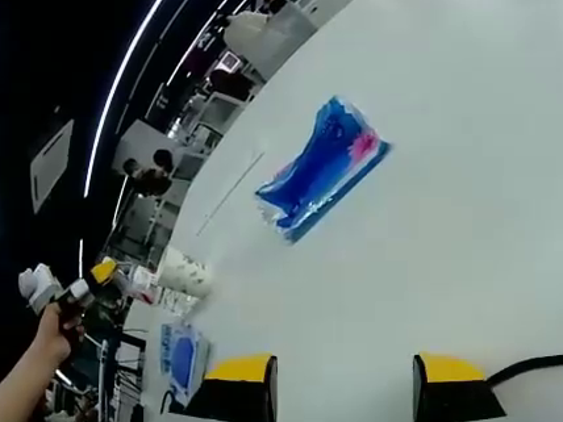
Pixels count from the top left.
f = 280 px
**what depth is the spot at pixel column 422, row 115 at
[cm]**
19.2 centimeters

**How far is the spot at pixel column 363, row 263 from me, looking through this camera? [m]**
0.176 meters

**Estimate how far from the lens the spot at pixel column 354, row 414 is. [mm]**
122 millimeters

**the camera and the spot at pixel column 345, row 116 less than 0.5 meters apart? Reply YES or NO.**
YES

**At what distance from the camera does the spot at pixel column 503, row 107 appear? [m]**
0.128 meters

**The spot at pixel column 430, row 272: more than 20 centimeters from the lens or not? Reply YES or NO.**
NO

